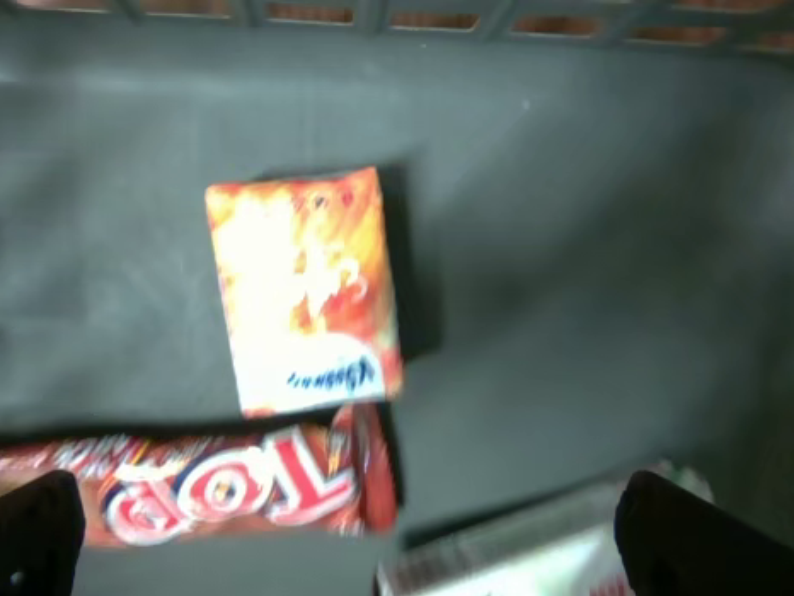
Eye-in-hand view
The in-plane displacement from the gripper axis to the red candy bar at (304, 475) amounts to 0.014 m left and 0.061 m down.
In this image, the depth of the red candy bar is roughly 0.187 m.
